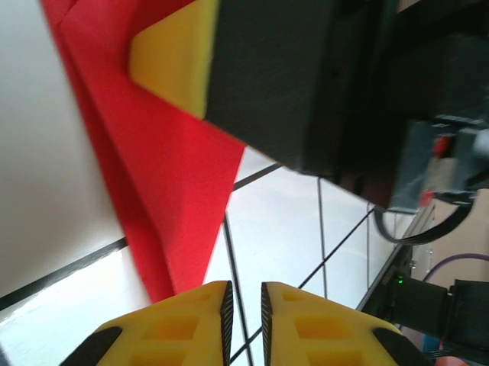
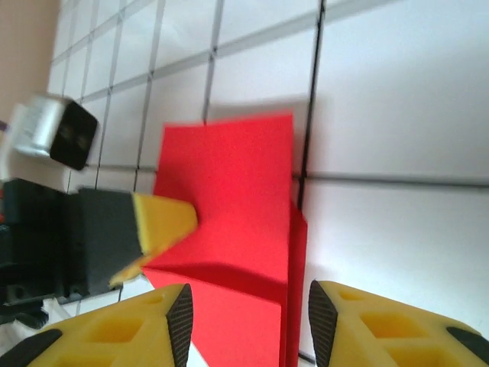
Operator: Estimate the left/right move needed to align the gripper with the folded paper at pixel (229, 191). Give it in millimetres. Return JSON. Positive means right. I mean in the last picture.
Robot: {"right_mm": -11}
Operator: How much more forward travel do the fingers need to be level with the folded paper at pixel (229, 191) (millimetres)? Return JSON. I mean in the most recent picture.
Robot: {"result_mm": 95}
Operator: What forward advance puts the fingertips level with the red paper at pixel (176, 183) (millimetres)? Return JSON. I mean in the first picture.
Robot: {"result_mm": 50}
